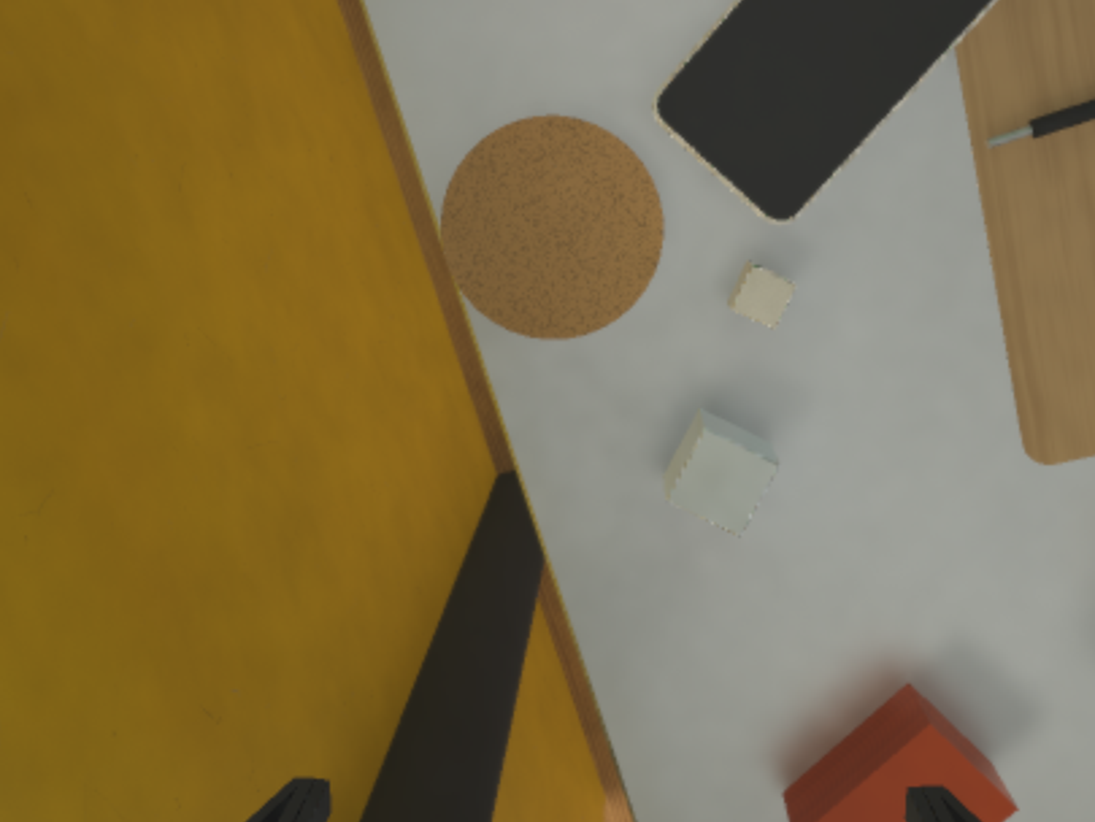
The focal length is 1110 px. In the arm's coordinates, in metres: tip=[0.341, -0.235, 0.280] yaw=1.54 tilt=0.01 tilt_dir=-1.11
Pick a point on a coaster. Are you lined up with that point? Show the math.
Coaster: at (552, 228)
Where the gripper would land: (625, 363)
Gap right in the picture ≈ -0.029 m
Gap up in the picture ≈ 0.056 m
Picture right, in the arm's axes = (cos(yaw), sin(yaw)) = (cos(1.54), sin(1.54)) = (0.031, 1.000)
Picture up, in the arm's axes = (-sin(yaw), cos(yaw)) = (-1.000, 0.031)
Move = gap right × picture right + gap up × picture up = -0.029 × (0.031, 1.000) + 0.056 × (-1.000, 0.031) = (-0.057, -0.027) m
New position = tip + move = (0.341, -0.235) + (-0.057, -0.027) = (0.284, -0.262) m
Distance to move = √((-0.057)² + (-0.027)²) = 0.063 m
Lined up (within 0.02 m)? 0.063 ≥ 0.02, so no
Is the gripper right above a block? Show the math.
Block: at (761, 296)
Where the gripper would land: (625, 363)
Gap right in the picture ≈ 0.053 m
Gap up in the picture ≈ 0.032 m
Picture right, in the arm's axes = (cos(yaw), sin(yaw)) = (cos(1.54), sin(1.54)) = (0.031, 1.000)
Picture up, in the arm's axes = (-sin(yaw), cos(yaw)) = (-1.000, 0.031)
Move = gap right × picture right + gap up × picture up = 0.053 × (0.031, 1.000) + 0.032 × (-1.000, 0.031) = (-0.030, 0.054) m
New position = tip + move = (0.341, -0.235) + (-0.030, 0.054) = (0.311, -0.181) m
Distance to move = √((-0.030)² + 0.054²) = 0.062 m
Lined up (within 0.02 m)? 0.062 ≥ 0.02, so no
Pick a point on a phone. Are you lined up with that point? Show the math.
Phone: at (855, 12)
Where the gripper would land: (625, 363)
Gap right in the picture ≈ 0.087 m
Gap up in the picture ≈ 0.139 m
Picture right, in the arm's axes = (cos(yaw), sin(yaw)) = (cos(1.54), sin(1.54)) = (0.031, 1.000)
Picture up, in the arm's axes = (-sin(yaw), cos(yaw)) = (-1.000, 0.031)
Move = gap right × picture right + gap up × picture up = 0.087 × (0.031, 1.000) + 0.139 × (-1.000, 0.031) = (-0.136, 0.091) m
New position = tip + move = (0.341, -0.235) + (-0.136, 0.091) = (0.205, -0.144) m
Distance to move = √((-0.136)² + 0.091²) = 0.164 m
Lined up (within 0.02 m)? 0.164 ≥ 0.02, so no
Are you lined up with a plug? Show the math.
Plug: at (1069, 117)
Where the gripper would land: (625, 363)
Gap right in the picture ≈ 0.171 m
Gap up in the picture ≈ 0.100 m
Picture right, in the arm's axes = (cos(yaw), sin(yaw)) = (cos(1.54), sin(1.54)) = (0.031, 1.000)
Picture up, in the arm's axes = (-sin(yaw), cos(yaw)) = (-1.000, 0.031)
Move = gap right × picture right + gap up × picture up = 0.171 × (0.031, 1.000) + 0.100 × (-1.000, 0.031) = (-0.095, 0.174) m
New position = tip + move = (0.341, -0.235) + (-0.095, 0.174) = (0.246, -0.061) m
Distance to move = √((-0.095)² + 0.174²) = 0.198 m
Lined up (within 0.02 m)? 0.198 ≥ 0.02, so no
